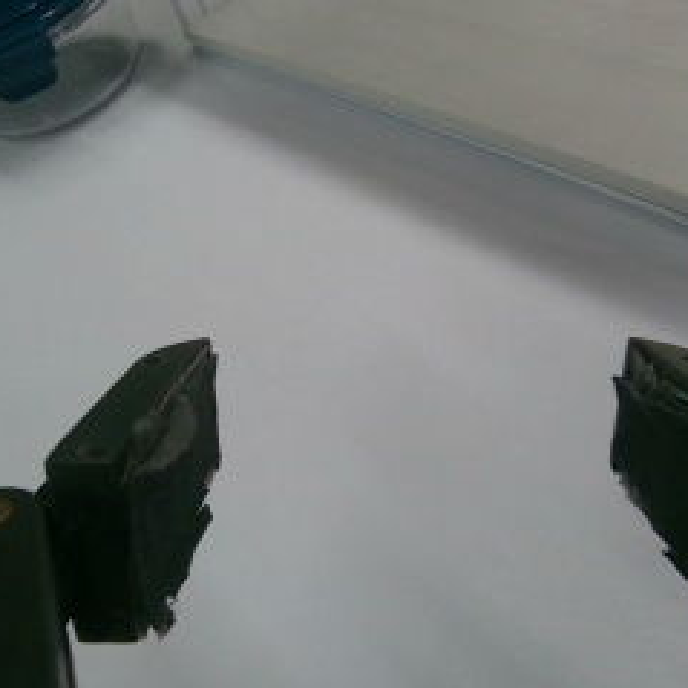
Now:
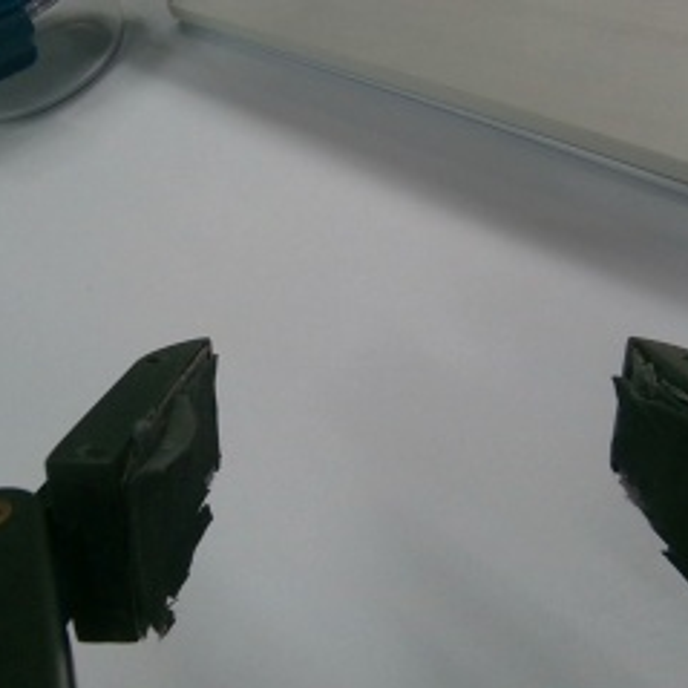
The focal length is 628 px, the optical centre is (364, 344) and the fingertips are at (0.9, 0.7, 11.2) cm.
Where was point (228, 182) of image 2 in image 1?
[240, 202]
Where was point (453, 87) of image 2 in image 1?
[458, 116]
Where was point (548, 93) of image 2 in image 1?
[550, 124]
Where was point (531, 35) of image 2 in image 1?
[534, 68]
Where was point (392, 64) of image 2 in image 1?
[400, 92]
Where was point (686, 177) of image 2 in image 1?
[680, 207]
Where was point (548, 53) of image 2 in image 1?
[550, 85]
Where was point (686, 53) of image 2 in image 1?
[681, 88]
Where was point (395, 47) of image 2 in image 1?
[403, 76]
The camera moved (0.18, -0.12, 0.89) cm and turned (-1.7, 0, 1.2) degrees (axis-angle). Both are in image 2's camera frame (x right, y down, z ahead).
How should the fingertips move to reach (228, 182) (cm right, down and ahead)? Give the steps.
Match in image 1: (240, 202)
Lens distortion: small
Without the rotation = (240, 202) rotated by (1.7, 0, -1.2) degrees = (236, 185)
Disparity in x = 236 - 228 = 8 px, too small to triangulate
Depth ≈ 30.1 cm
Right of the camera = (x - centre x) × depth / focal length = (228 - 364) × 30.1 / 628 = -6.5 cm
Down from the camera = (y - centre y) × depth / focal length = (182 - 344) × 30.1 / 628 = -7.8 cm
Offset = (right, down, depth) - fingertips = (-6.5, -7.8, 30.1) - (0.9, 0.7, 11.2) = (-7.4, -8.5, 18.9) cm
Between the fingers? no
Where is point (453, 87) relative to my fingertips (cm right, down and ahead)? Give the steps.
Match in image 1: (458, 116)
Lens distortion: small
Without the rotation = (458, 116) rotated by (1.7, 0, -1.2) degrees = (454, 93)
Disparity in y = 93 - 87 = 6 px, too small to triangulate
Depth ≈ 27.6 cm
Right of the camera = (x - centre x) × depth / focal length = (453 - 364) × 27.6 / 628 = 3.9 cm
Down from the camera = (y - centre y) × depth / focal length = (87 - 344) × 27.6 / 628 = -11.3 cm
Offset = (right, down, depth) - fingertips = (3.9, -11.3, 27.6) - (0.9, 0.7, 11.2) = (3.0, -12.0, 16.4) cm
Between the fingers? no
